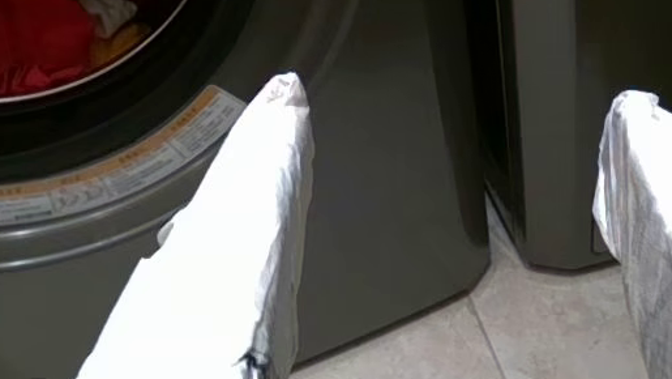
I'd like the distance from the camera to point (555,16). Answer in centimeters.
67.0 cm
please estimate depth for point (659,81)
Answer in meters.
0.728 m
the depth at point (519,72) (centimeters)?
72.4 cm
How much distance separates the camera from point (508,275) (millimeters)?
950 mm
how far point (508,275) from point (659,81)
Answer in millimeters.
306 mm
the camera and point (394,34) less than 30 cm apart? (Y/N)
N
